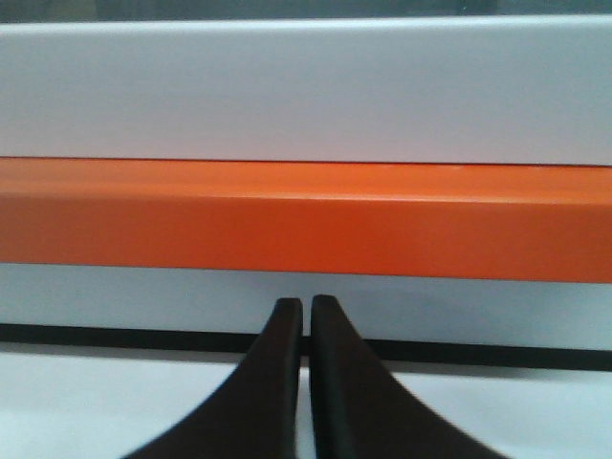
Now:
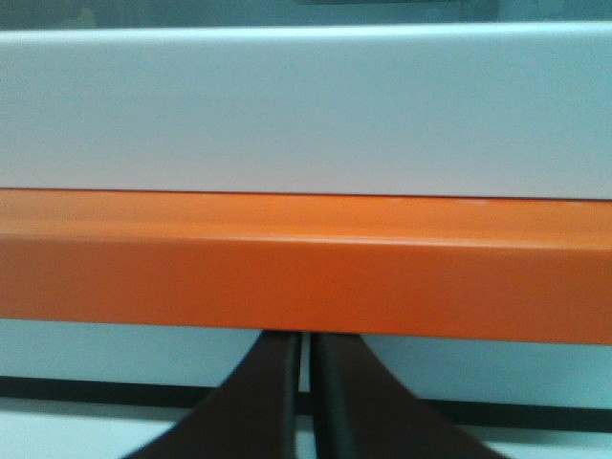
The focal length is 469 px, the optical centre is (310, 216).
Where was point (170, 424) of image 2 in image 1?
[192, 362]
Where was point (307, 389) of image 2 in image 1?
[308, 334]
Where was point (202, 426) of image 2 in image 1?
on the gripper
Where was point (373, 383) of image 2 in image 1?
on the gripper
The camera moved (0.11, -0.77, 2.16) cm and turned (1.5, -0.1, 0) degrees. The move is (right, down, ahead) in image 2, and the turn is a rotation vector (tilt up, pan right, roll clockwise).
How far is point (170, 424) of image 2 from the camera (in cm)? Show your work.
Same point in image 1: (192, 362)
Lens distortion: small
Without the rotation = (192, 362) rotated by (-1.5, 0.1, 0) degrees = (192, 376)
Shift in y = 376 - 424 = -48 px
Pixels from centre = 376 - 216 = 160 px
Depth = (focal length * move down - pixels from centre * move ahead) / shift = (469 * (-0.77) - 160 * 2.16) / (-48) = (-361.13 - 345.6) / (-48) = -706.73 / (-48) = 14.7 cm
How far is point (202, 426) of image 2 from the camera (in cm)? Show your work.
Same point in image 1: it moves with the camera, so can't triangulate
Estimated depth ~ 6.4 cm
